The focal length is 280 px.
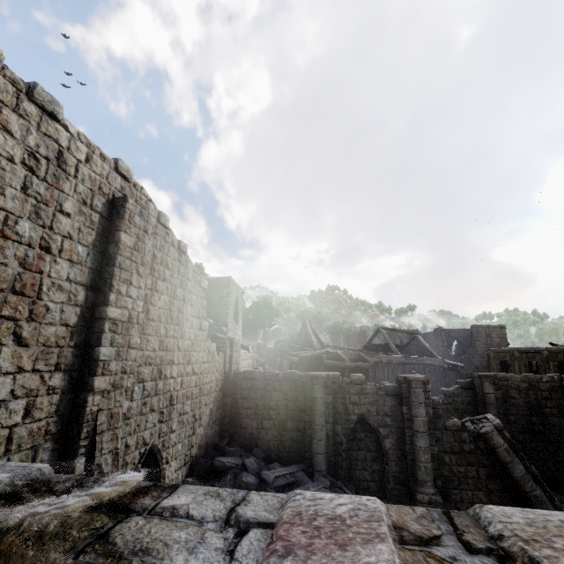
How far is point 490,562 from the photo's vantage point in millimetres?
1200

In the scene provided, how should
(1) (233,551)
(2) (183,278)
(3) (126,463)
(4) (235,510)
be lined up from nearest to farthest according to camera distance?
(1) (233,551)
(4) (235,510)
(3) (126,463)
(2) (183,278)

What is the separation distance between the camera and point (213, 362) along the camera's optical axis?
1381 centimetres

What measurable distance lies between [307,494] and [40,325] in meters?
6.43

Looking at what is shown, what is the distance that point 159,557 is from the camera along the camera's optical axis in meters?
1.22

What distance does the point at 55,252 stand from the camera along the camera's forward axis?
602cm

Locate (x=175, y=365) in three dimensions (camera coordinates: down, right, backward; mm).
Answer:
(3110, -3966, -10531)

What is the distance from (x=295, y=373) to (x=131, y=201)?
1108 centimetres

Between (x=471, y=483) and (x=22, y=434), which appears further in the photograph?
(x=471, y=483)

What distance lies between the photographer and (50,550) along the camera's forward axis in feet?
4.13

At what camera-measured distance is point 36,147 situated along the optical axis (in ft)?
18.7

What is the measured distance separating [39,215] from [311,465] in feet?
46.4

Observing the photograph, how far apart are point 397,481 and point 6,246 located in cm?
1625

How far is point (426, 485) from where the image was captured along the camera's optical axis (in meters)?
12.2

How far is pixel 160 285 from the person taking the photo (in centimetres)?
974

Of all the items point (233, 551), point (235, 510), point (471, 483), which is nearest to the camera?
point (233, 551)

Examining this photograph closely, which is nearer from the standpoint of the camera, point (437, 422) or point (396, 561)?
point (396, 561)

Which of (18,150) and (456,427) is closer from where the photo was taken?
(18,150)

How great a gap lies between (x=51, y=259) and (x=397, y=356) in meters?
29.7

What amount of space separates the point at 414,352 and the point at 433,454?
23613 mm

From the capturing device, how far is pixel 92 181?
704cm

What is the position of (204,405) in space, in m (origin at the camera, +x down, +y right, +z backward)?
(5.63, -3.50, -12.81)

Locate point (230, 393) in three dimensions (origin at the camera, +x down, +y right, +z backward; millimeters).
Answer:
(5945, -2749, -15039)
